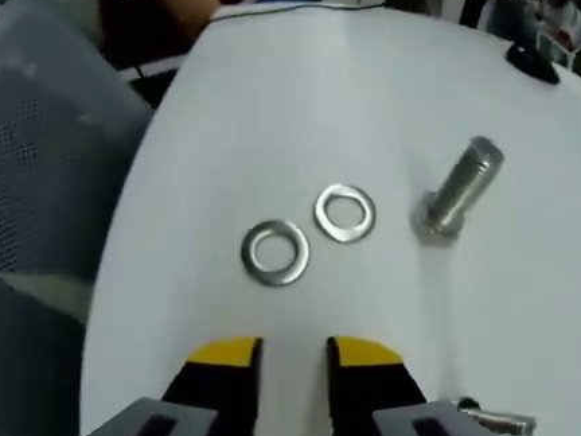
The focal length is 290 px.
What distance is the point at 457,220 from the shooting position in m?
0.134

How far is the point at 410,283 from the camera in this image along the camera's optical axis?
0.140 meters

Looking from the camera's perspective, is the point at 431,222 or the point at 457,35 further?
the point at 457,35

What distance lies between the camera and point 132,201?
0.172 m

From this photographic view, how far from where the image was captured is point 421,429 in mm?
50

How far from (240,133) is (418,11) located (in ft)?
6.271

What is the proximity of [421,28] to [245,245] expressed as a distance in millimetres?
365

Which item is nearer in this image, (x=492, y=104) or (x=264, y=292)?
(x=264, y=292)

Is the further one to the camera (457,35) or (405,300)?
(457,35)

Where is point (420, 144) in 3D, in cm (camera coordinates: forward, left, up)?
(18.7, -9.4, 5.3)

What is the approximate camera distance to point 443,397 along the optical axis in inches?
4.28

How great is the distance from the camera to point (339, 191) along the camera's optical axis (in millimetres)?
169

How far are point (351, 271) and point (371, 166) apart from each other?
73 mm

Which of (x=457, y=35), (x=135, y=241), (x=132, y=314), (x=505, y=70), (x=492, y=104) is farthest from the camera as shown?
(x=457, y=35)

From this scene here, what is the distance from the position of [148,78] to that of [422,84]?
1.693 ft

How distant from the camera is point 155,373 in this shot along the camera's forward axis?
121 mm

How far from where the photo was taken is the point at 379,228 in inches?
6.17

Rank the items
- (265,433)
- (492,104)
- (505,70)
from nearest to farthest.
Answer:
1. (265,433)
2. (492,104)
3. (505,70)

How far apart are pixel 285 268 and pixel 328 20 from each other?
31.2cm

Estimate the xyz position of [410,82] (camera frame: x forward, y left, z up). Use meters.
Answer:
(0.226, -0.112, 0.124)

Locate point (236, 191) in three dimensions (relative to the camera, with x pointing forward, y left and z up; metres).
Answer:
(0.172, 0.033, 0.016)

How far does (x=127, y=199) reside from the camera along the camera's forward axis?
17.3 centimetres

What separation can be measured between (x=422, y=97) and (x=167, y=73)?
0.484m
